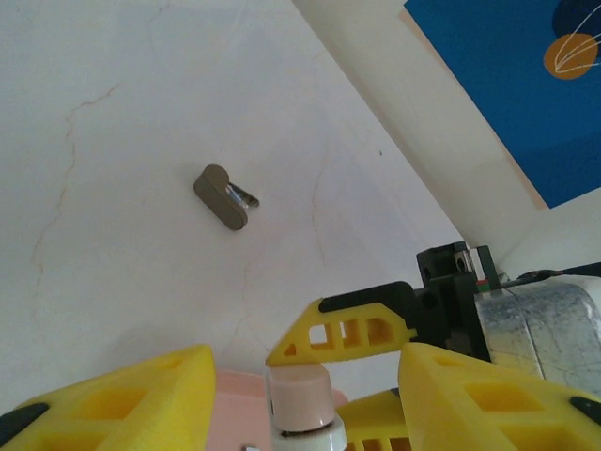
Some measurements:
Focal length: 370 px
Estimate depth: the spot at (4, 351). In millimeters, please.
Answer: About 227mm.
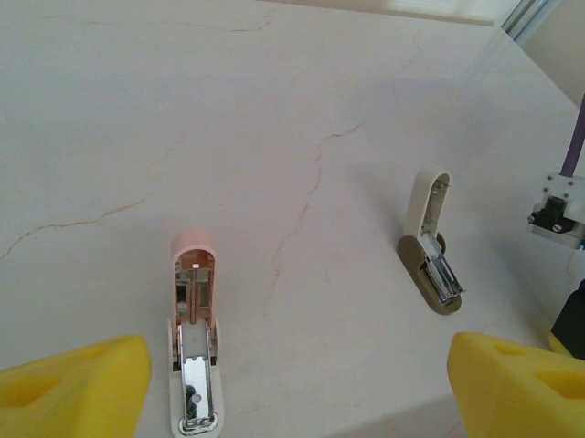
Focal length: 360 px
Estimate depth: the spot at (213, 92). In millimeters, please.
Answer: About 332mm.
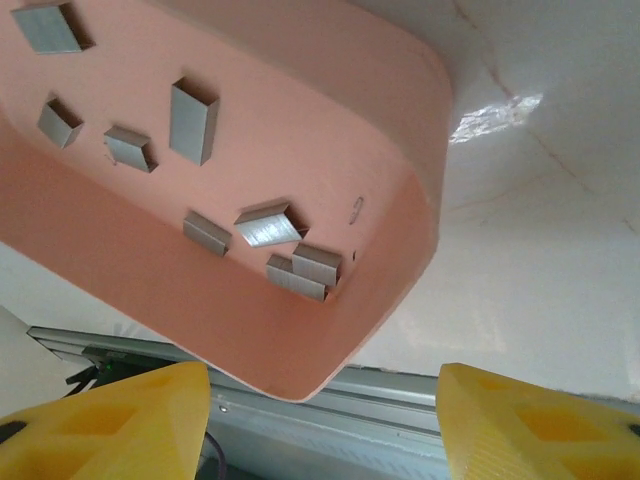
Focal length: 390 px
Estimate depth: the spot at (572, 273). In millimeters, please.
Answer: About 102mm.
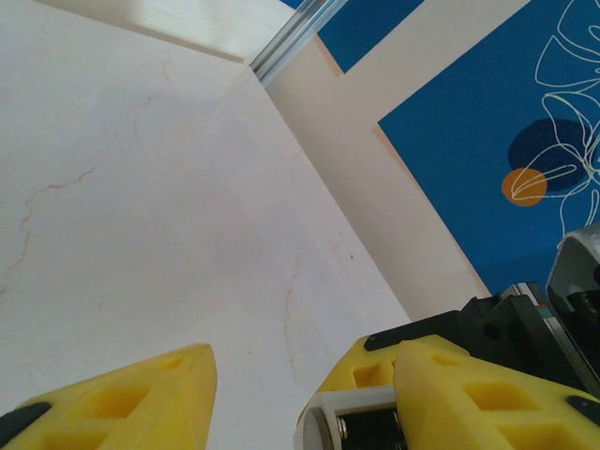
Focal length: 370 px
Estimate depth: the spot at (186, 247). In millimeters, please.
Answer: About 367mm.
